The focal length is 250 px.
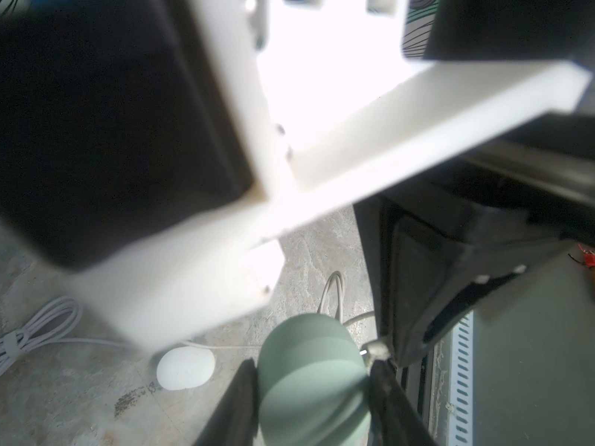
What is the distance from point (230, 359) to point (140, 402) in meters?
0.098

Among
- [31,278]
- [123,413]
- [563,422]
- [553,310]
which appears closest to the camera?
[123,413]

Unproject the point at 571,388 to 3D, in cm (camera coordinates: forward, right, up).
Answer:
(39.9, 47.4, -26.7)

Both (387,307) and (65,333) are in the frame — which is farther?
(65,333)

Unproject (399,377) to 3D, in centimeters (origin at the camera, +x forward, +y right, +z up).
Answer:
(34.4, 14.5, -20.5)

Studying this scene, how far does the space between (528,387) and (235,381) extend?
1.765 ft

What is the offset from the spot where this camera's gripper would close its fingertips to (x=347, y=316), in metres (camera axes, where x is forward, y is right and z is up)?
(0.276, 0.070, -0.080)

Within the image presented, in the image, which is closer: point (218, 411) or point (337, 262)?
point (218, 411)

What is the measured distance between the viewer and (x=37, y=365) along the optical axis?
0.279 m

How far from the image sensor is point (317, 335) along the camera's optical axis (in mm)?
85

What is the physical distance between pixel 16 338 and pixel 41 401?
6.6 centimetres

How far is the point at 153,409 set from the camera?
28.1 centimetres

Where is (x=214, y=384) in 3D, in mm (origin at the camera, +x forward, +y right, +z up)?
(301, -98, -181)

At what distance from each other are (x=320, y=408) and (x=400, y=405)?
0.025 m

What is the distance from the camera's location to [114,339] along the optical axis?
302 mm

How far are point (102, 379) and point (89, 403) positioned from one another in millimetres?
21

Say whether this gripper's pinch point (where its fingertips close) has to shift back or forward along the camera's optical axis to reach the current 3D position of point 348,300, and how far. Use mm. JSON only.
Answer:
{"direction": "forward", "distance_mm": 288}

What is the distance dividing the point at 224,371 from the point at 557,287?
2.135ft

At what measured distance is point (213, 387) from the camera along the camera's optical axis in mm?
300

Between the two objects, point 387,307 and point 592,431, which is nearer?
point 387,307

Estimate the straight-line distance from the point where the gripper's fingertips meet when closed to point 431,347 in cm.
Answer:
5.5

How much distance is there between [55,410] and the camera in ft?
0.873

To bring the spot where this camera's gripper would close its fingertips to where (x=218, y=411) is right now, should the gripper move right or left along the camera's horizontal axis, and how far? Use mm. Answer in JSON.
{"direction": "left", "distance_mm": 27}

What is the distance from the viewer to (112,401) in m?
0.277

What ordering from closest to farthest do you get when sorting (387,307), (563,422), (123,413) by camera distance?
(387,307) → (123,413) → (563,422)

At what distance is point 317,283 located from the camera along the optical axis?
1.257 ft

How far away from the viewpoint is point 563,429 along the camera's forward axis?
0.366m
